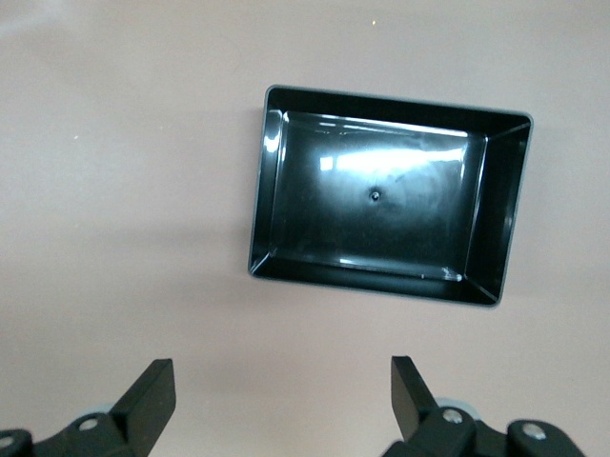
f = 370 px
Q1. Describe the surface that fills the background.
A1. It is a smooth, pale beige or off-white surface with a slight sheen.

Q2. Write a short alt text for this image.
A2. An empty glossy black tray on a pale surface, with two dark gripper fingers below it.

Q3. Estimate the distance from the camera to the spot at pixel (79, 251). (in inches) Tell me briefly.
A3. Maybe 23.0 inches.

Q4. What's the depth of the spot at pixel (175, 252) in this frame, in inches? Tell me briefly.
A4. 22.7 inches, roughly.

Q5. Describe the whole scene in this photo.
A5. A shiny black rectangular tray lies slightly tilted on a plain, pale surface, with bright light reflecting off its inside. Two dark gripper fingers reach in from the bottom left and bottom right corners. The tray looks empty.

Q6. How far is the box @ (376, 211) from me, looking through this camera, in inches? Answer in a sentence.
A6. Its depth is about 21.6 inches.

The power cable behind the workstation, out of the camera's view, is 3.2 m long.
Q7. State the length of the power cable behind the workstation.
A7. 3.2 m

